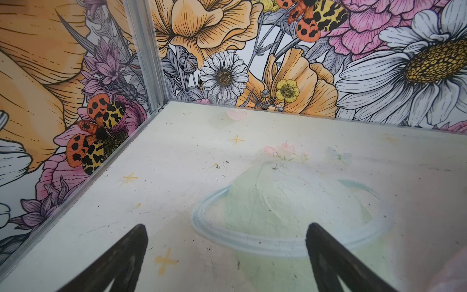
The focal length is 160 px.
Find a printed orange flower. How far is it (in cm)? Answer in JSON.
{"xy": [210, 26], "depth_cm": 37.6}
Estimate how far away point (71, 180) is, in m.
0.28
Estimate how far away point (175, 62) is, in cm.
43.8
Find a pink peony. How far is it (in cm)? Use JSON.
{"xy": [354, 40], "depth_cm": 34.0}
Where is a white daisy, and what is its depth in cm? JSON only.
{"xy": [224, 76], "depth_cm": 43.6}
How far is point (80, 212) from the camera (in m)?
0.21
